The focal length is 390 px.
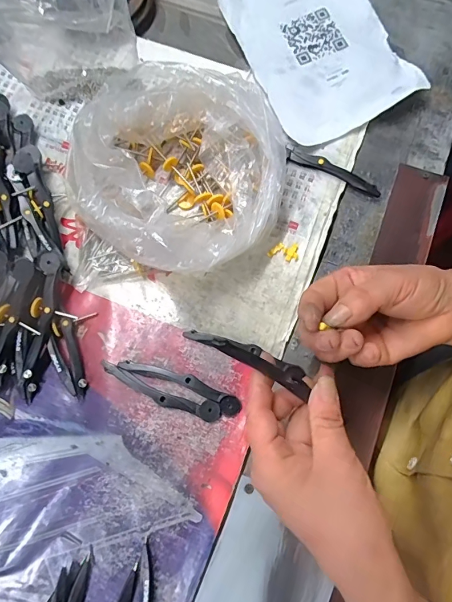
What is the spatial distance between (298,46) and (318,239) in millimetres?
219

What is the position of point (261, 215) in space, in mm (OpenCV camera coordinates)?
(30, -74, 340)

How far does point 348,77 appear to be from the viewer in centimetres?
40.5

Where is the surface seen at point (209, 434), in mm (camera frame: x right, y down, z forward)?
(-14, 115, 340)

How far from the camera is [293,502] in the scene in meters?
0.23

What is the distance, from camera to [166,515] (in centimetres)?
32.6

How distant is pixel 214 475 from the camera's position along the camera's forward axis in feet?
1.09

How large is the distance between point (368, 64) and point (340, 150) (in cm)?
10.5

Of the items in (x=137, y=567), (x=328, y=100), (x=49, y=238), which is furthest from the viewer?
(x=328, y=100)

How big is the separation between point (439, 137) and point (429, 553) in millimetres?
365

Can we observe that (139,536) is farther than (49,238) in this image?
No

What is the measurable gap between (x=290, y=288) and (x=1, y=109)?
324 millimetres

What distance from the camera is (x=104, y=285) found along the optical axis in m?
0.37

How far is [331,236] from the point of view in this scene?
1.239 ft

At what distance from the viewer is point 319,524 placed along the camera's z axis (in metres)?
0.22

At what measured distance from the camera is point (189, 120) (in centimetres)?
35.7

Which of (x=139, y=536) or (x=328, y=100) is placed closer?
(x=139, y=536)

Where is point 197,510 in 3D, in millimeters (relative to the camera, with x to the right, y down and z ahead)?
(-23, 174, 327)

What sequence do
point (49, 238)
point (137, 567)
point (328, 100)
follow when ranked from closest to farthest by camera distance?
1. point (137, 567)
2. point (49, 238)
3. point (328, 100)

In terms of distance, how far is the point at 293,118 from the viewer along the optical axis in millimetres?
394

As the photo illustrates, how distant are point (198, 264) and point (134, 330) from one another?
0.09 m

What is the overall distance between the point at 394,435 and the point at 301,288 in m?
0.16

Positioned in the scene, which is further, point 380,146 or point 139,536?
point 380,146
